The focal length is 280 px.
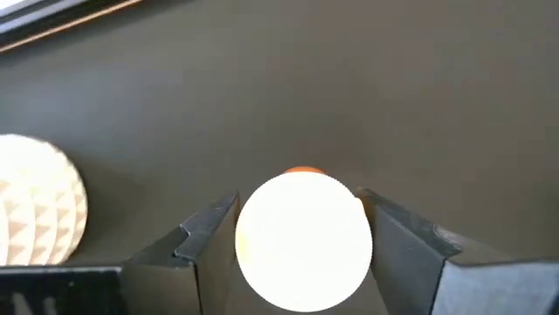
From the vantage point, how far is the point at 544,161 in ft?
0.662

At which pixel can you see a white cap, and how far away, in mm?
(350, 229), 85 mm

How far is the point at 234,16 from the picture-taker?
0.234 metres

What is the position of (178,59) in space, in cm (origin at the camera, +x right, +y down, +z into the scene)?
(-8.7, -8.4, 24.6)

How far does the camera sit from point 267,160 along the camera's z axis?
0.782 feet

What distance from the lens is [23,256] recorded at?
0.214 meters

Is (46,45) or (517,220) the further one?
(46,45)

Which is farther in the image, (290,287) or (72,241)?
(72,241)

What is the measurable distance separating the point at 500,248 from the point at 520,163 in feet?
0.211

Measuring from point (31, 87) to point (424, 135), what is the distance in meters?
0.362

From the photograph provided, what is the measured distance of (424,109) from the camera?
213mm

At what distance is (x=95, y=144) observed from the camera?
0.268m

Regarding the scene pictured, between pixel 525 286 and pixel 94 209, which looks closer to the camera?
pixel 525 286

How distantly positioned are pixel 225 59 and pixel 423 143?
6.75 inches

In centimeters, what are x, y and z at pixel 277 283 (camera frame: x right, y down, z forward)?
(0.0, 3.9, 8.7)

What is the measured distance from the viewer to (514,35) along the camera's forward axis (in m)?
0.199

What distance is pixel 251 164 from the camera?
241mm

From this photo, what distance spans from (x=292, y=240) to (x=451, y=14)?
0.700 ft
